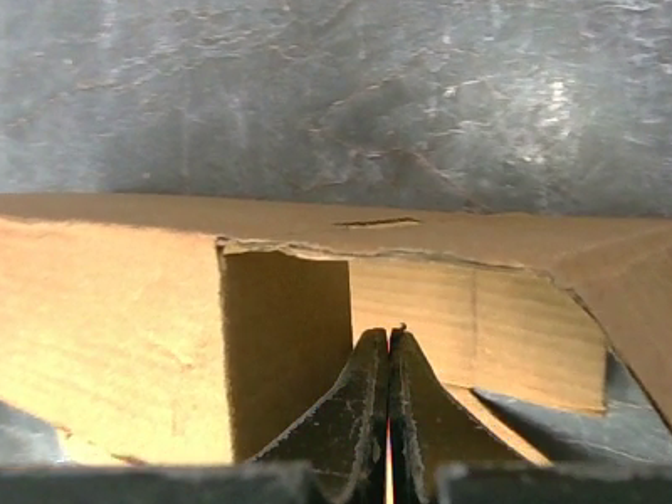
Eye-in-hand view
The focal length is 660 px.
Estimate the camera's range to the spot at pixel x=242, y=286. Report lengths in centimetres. Estimated at 11.0 cm.
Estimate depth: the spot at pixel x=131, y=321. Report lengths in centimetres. The depth is 12.4 cm.
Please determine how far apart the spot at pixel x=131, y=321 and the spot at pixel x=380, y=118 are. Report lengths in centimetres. Straight line: 9.6 cm.
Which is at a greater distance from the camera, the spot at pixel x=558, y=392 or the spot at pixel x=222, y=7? The spot at pixel x=222, y=7 is further away.
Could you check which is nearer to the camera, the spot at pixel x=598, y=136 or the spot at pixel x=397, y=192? The spot at pixel x=598, y=136, it seems.
